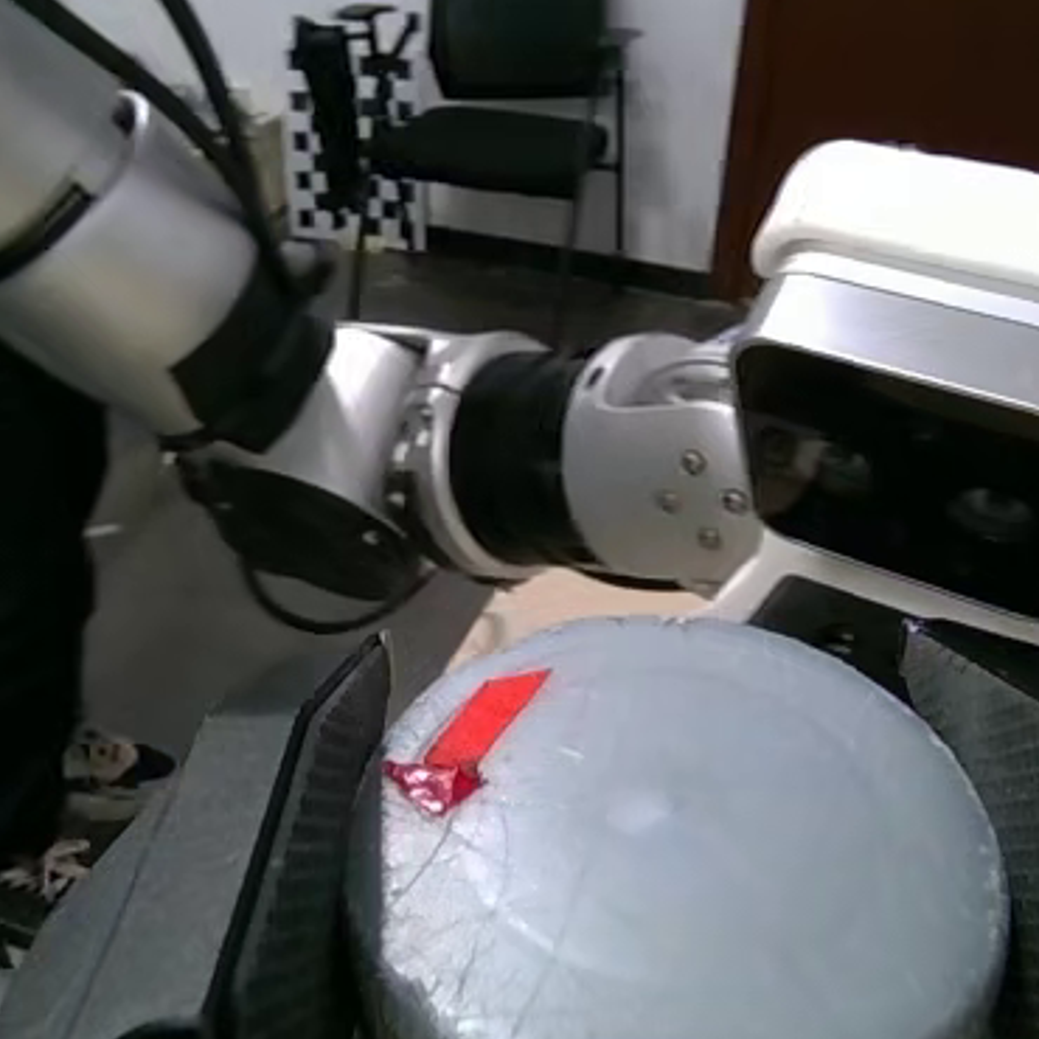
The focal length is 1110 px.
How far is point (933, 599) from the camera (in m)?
0.148
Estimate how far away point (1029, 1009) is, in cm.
7.4
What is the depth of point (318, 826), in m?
0.074
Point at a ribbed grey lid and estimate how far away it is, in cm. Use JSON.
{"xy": [672, 874], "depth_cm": 7.2}
